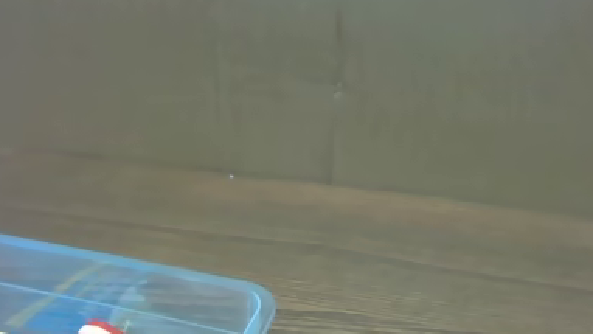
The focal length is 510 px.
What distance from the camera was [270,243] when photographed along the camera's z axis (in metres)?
0.511

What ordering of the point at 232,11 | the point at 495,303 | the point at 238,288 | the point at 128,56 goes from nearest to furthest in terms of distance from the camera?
the point at 238,288, the point at 495,303, the point at 232,11, the point at 128,56

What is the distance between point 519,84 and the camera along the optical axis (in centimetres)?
55.6

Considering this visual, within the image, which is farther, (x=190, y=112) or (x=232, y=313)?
(x=190, y=112)

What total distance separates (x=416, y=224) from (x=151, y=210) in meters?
0.297

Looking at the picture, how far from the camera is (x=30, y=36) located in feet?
2.239

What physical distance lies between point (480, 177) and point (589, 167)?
0.411 feet

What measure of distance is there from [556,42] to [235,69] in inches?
14.55

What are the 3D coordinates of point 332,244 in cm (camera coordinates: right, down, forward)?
(3.9, 8.0, 51.3)

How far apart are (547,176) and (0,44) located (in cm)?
71.3

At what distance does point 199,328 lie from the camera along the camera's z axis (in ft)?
0.970

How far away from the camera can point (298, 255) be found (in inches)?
19.28

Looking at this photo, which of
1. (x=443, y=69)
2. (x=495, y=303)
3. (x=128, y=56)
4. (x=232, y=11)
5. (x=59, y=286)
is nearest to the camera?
(x=59, y=286)

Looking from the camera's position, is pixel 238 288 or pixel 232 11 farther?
pixel 232 11

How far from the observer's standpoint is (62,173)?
2.189 feet

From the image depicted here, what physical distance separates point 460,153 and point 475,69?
0.330 ft

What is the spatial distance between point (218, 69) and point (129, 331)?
15.32 inches

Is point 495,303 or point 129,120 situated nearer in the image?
point 495,303

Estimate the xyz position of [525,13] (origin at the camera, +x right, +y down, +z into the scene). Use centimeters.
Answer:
(24.7, -16.5, 53.1)

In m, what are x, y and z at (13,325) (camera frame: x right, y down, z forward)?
(-0.187, 0.105, 0.343)

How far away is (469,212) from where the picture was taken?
0.588m

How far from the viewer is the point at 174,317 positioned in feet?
0.989

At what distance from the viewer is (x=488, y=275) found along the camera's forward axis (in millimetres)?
459
